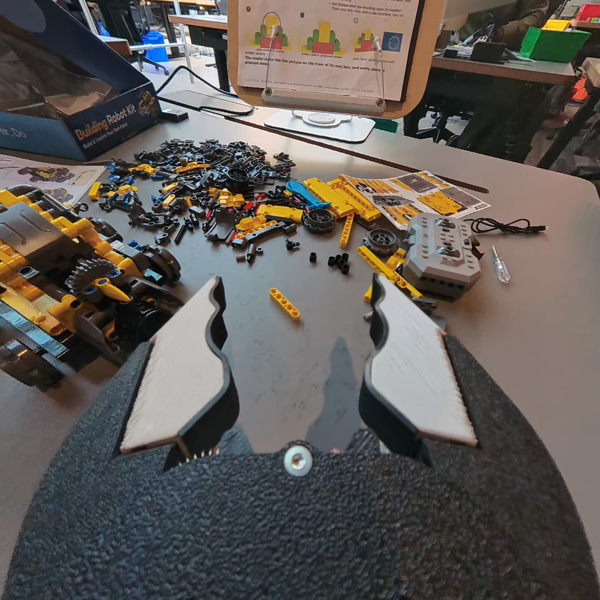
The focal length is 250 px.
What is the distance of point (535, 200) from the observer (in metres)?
0.386

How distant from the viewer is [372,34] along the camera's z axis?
40.7cm

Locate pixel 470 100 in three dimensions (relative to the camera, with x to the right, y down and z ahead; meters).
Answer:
(0.859, -1.005, 1.266)

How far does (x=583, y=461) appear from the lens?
0.162 m

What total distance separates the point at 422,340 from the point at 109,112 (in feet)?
1.890

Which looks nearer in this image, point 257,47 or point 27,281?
point 27,281

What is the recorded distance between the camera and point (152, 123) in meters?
0.505

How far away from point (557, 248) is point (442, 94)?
147.0cm

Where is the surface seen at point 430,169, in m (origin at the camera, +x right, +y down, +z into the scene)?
(0.231, -0.231, 0.445)

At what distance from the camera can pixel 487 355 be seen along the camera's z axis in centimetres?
20.9

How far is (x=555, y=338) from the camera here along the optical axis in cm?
22.2

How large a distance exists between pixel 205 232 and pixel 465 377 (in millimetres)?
292

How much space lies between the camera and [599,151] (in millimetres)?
2383

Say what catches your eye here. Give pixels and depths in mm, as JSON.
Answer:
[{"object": "clipboard stand", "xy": [324, 55], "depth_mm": 418}, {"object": "short yellow beam", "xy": [284, 304], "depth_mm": 222}, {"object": "grey motor block", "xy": [441, 256], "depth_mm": 229}, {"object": "dark blue box", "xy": [81, 107], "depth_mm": 386}, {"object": "sticker sheet", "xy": [418, 194], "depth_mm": 380}, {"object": "small screwdriver", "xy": [500, 264], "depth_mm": 275}]

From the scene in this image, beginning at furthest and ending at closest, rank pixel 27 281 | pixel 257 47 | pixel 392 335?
1. pixel 257 47
2. pixel 27 281
3. pixel 392 335

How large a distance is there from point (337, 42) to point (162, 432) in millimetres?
582

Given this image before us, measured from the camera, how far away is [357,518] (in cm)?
4.4

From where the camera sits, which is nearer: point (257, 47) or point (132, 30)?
point (257, 47)
